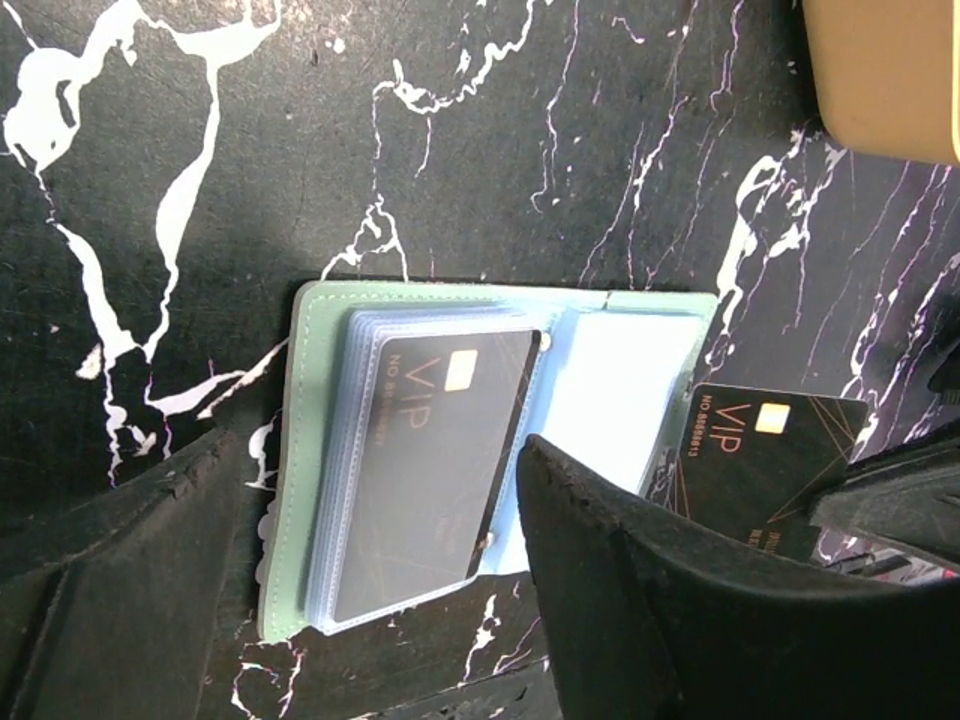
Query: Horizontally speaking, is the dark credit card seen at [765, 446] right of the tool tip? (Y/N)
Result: Y
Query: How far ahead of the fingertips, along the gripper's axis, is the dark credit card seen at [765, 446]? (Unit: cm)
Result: Roughly 3.8 centimeters.
